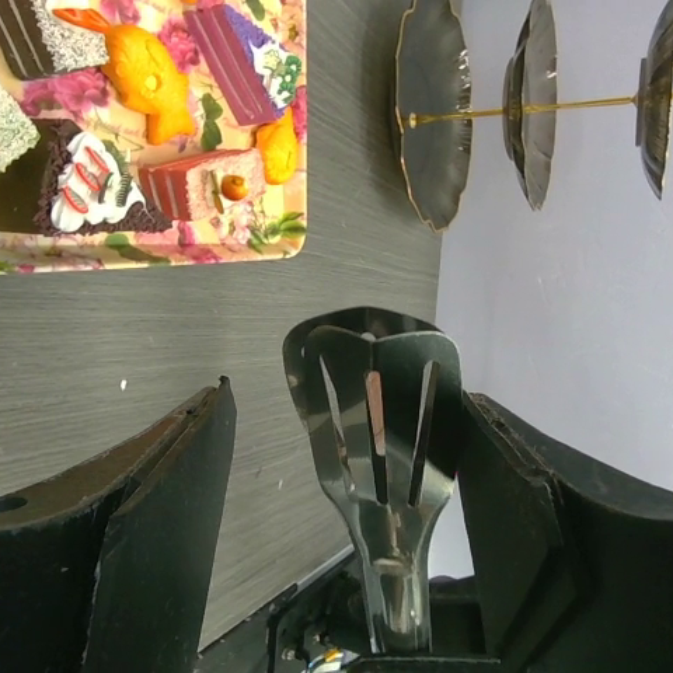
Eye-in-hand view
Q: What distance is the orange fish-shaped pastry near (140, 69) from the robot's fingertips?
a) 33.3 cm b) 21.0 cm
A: b
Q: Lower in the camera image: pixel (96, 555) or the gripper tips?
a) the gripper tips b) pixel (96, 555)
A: b
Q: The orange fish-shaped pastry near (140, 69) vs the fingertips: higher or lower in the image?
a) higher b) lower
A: a
